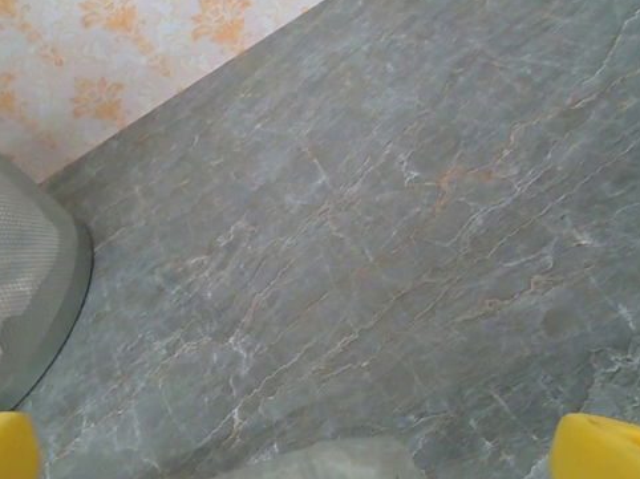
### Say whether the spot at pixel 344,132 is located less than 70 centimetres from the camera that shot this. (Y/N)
Y

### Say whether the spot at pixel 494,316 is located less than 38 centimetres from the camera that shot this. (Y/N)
Y

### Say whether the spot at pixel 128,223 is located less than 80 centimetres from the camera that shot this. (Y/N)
Y

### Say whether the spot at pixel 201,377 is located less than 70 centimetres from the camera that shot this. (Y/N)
Y

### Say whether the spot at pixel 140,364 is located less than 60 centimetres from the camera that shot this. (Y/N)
Y

